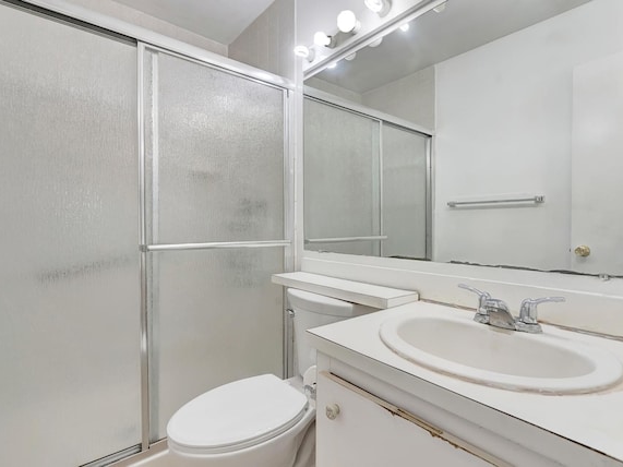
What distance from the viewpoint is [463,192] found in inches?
44.7

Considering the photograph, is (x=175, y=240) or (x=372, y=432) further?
(x=175, y=240)

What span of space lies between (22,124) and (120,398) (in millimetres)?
1120

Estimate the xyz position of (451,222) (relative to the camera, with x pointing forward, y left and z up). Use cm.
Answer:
(117, -52, 4)

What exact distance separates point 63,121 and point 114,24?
1.48 feet

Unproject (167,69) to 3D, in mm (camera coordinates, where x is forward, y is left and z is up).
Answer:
(1413, 647, 737)

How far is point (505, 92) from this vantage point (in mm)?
1017

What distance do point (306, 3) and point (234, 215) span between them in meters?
1.23

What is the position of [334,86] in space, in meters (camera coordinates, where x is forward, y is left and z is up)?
(1.66, -0.12, 0.77)

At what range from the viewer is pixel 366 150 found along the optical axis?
1574 millimetres

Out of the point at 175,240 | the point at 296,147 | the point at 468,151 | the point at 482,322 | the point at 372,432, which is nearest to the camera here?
the point at 372,432

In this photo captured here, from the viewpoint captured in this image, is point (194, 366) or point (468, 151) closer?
point (468, 151)

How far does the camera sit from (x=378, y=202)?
1.52 meters

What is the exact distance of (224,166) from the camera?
1.59 m

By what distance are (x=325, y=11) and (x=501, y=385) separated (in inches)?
70.1

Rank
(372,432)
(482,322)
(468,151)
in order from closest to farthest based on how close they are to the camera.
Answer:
1. (372,432)
2. (482,322)
3. (468,151)

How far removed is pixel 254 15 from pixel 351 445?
2.41 meters

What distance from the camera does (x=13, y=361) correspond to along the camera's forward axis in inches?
44.0

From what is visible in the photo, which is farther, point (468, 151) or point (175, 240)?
point (175, 240)

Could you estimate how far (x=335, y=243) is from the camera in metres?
1.68

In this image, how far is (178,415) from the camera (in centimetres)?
106

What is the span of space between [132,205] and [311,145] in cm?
98

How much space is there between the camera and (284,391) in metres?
1.19
